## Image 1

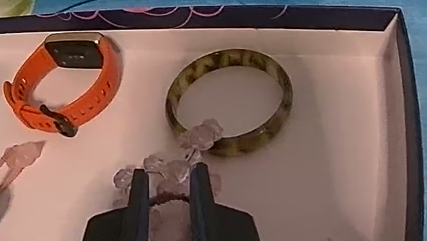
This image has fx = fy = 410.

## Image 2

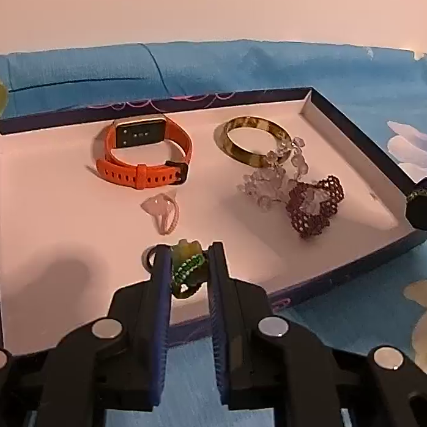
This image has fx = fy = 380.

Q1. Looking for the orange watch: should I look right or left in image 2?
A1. left

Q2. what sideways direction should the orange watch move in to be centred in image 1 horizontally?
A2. right

